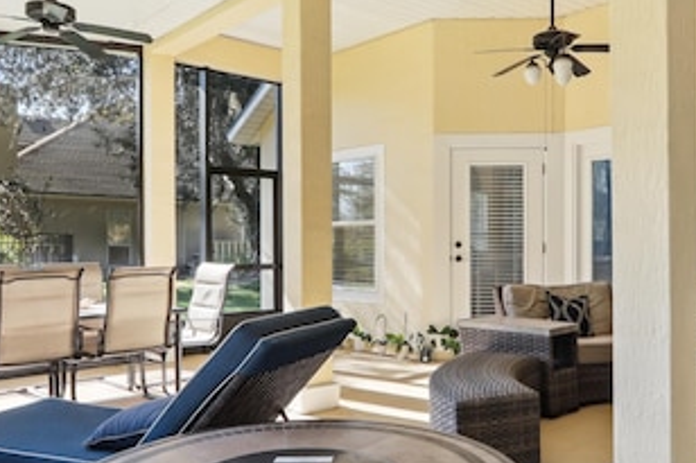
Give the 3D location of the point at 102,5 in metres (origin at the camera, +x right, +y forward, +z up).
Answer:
(-2.09, 6.36, 1.94)

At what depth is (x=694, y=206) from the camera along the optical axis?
2963 millimetres

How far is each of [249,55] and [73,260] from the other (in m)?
2.84

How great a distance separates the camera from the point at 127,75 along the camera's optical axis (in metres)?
7.34

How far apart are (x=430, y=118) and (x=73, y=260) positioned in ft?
12.2

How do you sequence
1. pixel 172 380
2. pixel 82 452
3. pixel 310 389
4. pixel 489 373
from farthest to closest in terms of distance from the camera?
pixel 172 380 → pixel 310 389 → pixel 489 373 → pixel 82 452

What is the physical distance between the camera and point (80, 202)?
7084 mm

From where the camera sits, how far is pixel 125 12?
258 inches

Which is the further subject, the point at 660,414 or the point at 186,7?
the point at 186,7

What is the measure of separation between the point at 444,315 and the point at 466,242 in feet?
2.53

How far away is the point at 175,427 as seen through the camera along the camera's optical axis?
7.62 feet

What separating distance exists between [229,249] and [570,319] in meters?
4.05

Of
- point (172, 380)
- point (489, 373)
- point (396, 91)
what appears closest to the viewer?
point (489, 373)

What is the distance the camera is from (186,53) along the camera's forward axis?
743cm

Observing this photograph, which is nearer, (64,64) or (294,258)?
(294,258)

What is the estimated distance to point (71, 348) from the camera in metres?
4.64

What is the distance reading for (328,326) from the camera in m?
2.49

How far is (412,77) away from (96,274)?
3.60 m

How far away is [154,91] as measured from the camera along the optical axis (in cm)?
727

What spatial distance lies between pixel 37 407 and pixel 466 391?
2.02m

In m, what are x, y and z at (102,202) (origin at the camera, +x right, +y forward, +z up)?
(-2.38, 7.19, 0.28)

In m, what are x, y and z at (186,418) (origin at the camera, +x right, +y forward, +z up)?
(-0.51, 2.31, -0.60)

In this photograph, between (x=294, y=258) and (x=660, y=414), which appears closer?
(x=660, y=414)
